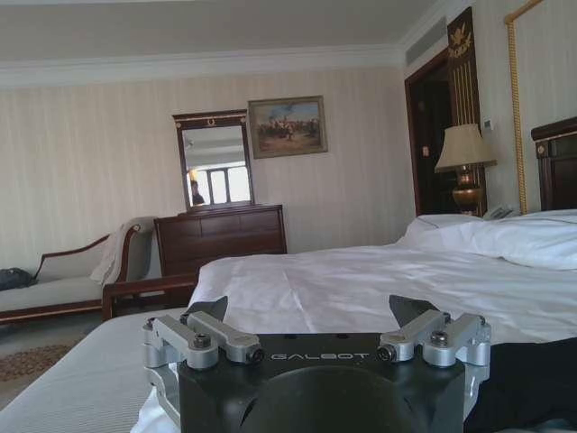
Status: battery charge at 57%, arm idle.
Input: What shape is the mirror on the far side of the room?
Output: A tall rectangle
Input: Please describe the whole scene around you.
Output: I'm in what looks like a bedroom or hotel room, with my gripper held close to a bed covered in white bedding. Dark wooden furniture, a mirror and a framed painting are by the pale striped wall at the back. A lamp is near the head of the bed on the right, and a chaise-style sofa is on the left.
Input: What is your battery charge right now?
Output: My battery charge is at 57%.
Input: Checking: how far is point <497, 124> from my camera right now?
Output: ~2.65 m
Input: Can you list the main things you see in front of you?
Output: I see a bed with white bedding, a lamp, a wooden dresser, a mirror, a framed picture and a chaise-style sofa.
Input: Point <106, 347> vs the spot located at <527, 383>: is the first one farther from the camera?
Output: yes
